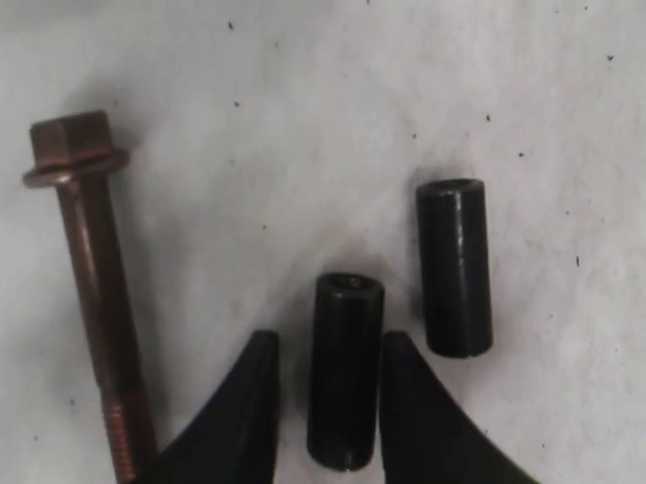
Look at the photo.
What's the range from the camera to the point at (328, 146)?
11.1 cm
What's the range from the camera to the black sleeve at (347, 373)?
10.1 cm
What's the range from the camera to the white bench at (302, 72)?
10.5 cm
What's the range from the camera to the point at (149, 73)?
9.8 cm
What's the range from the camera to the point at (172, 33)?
9.7 cm
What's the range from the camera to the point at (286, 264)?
11.8 cm
